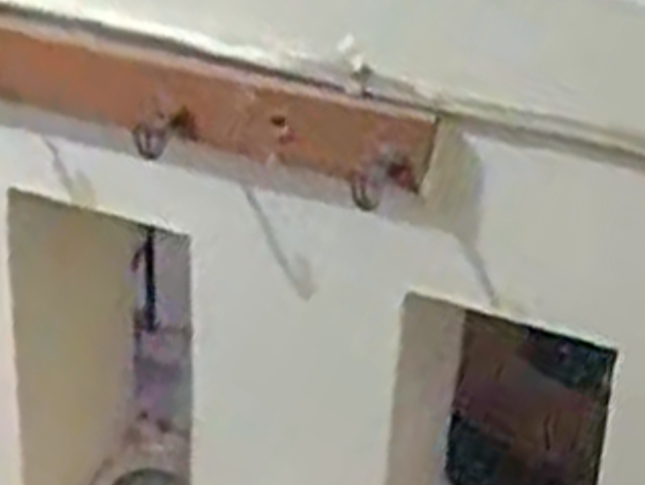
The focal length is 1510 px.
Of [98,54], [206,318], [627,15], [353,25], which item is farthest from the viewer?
[206,318]

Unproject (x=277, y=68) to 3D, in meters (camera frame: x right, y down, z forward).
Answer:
(-0.022, -0.084, 0.725)

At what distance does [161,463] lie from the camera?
1081 mm

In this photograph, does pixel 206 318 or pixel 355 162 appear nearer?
pixel 355 162

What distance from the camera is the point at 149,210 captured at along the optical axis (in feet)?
2.68

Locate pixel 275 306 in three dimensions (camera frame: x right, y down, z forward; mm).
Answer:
(-25, 35, 821)

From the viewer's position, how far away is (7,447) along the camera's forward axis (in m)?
0.96

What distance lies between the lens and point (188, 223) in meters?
0.81

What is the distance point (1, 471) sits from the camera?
97.3 centimetres

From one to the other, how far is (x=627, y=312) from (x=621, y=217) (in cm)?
6.9

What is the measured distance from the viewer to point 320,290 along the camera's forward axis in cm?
79.7

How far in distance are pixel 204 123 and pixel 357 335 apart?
0.476ft

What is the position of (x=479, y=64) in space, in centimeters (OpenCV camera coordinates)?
(7.1, -8.1, 68.4)

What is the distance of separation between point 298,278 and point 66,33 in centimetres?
17.5

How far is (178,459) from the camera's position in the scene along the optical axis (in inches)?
42.30

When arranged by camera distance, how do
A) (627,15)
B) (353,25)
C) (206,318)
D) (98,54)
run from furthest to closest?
(206,318)
(98,54)
(353,25)
(627,15)

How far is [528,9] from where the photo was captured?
652 millimetres

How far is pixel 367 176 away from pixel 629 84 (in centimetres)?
13.8

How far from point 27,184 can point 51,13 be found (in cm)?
11.5

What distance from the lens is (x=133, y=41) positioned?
2.457 ft

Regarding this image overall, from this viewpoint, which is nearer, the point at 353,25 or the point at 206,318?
the point at 353,25

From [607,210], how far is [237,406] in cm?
27.9

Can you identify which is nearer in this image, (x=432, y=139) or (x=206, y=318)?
(x=432, y=139)
